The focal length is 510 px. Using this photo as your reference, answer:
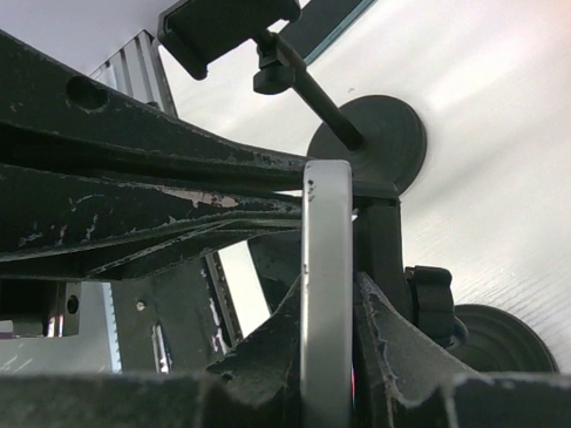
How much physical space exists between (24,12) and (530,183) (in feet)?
2.228

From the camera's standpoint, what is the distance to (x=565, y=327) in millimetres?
300

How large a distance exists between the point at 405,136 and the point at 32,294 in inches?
12.48

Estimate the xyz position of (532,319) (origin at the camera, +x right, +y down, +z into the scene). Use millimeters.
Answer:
(162, 69, 313)

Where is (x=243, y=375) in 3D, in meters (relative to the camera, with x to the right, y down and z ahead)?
(-0.006, 0.024, 0.076)

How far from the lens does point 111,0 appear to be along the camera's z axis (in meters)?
0.732

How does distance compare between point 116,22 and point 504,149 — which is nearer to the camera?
point 504,149

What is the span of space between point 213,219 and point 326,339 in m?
0.070

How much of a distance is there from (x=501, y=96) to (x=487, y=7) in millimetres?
101

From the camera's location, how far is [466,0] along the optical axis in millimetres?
456

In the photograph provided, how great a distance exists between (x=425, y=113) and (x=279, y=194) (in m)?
0.316

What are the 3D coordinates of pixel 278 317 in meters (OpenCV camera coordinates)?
(-0.001, 0.022, 0.106)

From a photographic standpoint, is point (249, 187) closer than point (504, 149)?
Yes

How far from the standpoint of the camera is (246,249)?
0.481 m

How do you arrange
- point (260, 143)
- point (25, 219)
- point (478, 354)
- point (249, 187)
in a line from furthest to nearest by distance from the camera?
point (260, 143)
point (478, 354)
point (249, 187)
point (25, 219)

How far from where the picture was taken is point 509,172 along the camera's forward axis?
36.4 cm

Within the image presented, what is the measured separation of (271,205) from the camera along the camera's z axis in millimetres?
147

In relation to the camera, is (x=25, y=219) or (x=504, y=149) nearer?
(x=25, y=219)

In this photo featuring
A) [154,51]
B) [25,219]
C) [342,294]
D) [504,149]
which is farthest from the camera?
[154,51]

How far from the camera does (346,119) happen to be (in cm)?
41.0

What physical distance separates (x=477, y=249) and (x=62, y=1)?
25.31 inches

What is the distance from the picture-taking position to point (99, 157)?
0.124 metres

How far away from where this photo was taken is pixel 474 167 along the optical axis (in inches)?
15.05
